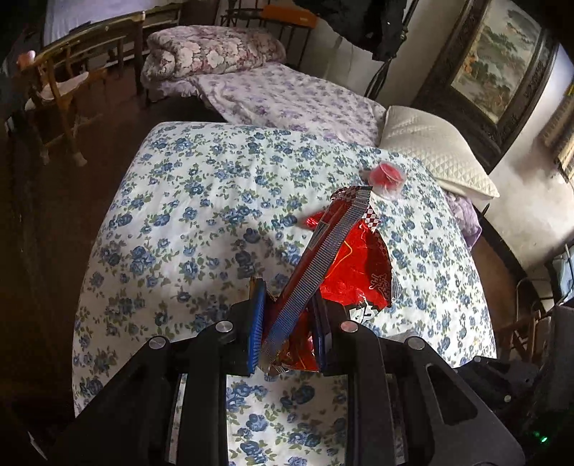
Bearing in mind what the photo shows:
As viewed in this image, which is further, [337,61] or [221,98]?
[337,61]

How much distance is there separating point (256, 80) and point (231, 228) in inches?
42.82

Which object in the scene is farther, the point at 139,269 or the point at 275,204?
the point at 275,204

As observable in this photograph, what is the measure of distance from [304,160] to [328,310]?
0.227 meters

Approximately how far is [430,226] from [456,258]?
62mm

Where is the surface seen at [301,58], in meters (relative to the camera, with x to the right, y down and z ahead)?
(0.111, -1.330, 1.343)

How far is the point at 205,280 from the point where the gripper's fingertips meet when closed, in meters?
0.074

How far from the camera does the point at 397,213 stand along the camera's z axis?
10.38 inches

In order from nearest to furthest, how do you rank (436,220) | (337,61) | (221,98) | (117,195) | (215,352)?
(215,352) → (117,195) → (436,220) → (221,98) → (337,61)

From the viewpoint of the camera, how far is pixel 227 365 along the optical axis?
0.063 m

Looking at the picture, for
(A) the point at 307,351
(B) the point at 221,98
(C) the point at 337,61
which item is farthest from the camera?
(C) the point at 337,61

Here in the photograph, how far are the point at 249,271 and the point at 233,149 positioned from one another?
160 millimetres

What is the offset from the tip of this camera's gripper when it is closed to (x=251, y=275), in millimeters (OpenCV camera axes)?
(-29, 3, 45)

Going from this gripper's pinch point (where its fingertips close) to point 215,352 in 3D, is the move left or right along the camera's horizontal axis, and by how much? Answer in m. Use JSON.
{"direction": "left", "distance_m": 0.024}

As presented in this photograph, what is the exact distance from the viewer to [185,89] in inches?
30.99

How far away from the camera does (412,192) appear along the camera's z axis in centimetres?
30.2

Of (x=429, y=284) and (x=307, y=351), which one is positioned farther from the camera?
(x=429, y=284)

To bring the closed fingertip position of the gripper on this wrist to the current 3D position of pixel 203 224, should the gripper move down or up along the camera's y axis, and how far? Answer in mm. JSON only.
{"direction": "up", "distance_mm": 39}

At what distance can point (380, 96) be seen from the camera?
1.148 meters

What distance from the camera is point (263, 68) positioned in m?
1.063

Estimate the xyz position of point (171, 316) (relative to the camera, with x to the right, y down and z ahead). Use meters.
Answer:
(-0.088, 0.066, 0.141)

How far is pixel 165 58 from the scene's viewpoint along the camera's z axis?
68.2 centimetres

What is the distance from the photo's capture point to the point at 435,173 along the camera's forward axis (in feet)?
1.605

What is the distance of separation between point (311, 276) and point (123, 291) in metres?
0.154

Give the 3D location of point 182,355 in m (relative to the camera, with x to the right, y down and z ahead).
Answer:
(-0.038, 0.045, 0.064)

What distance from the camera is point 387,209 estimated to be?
262 mm

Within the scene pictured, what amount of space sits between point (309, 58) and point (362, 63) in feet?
1.470
